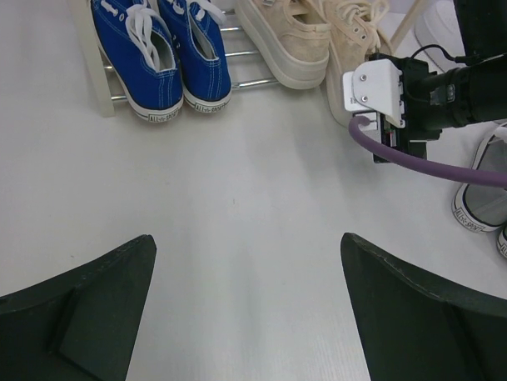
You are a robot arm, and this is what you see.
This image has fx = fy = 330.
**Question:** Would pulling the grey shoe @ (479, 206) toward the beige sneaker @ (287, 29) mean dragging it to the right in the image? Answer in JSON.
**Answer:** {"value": "no"}

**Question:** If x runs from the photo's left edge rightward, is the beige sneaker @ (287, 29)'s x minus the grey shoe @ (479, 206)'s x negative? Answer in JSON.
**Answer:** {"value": "yes"}

